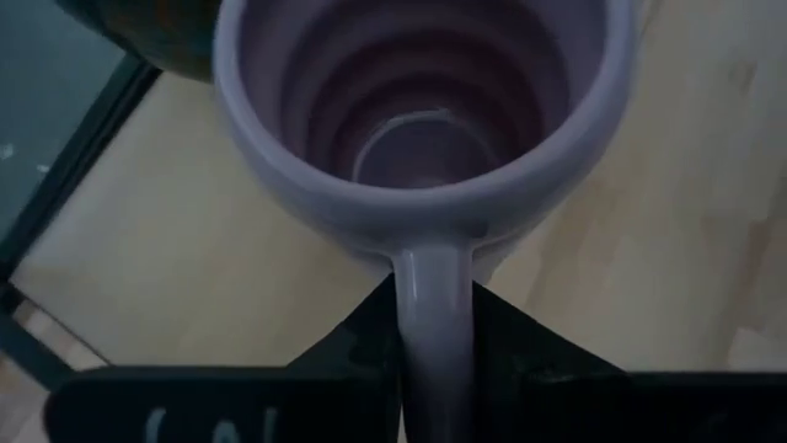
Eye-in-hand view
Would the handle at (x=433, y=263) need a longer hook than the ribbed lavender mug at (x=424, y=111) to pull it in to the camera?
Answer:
No.
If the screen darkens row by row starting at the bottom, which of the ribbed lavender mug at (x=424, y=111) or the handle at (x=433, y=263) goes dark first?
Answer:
The handle.
